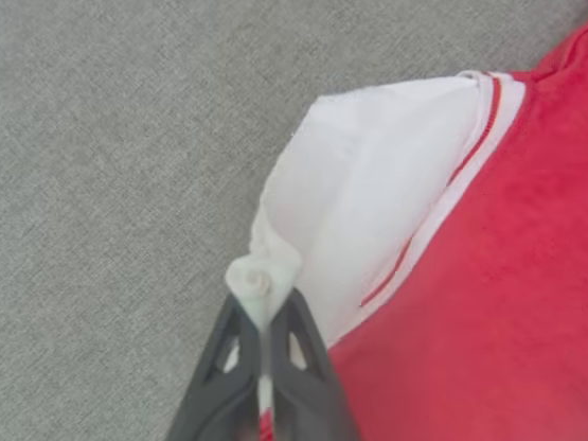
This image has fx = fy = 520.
The spot at (430,381) has a depth from the camera of 7.9 inches.
The distance of the spot at (568,250) from the spot at (244,92) is about 5.8 inches.
In this image, the depth of the spot at (189,208) is roughly 8.8 inches.
The spot at (568,250) appears at a camera distance of 8.0 inches.
The range from the camera to the spot at (244,92) is 9.1 inches.
The camera is separated from the spot at (534,341) by 7.8 inches.
The distance between the lens and the spot at (87,279) is 8.8 inches.
As the crow flies, the spot at (534,341) to the spot at (189,208) is 5.9 inches.
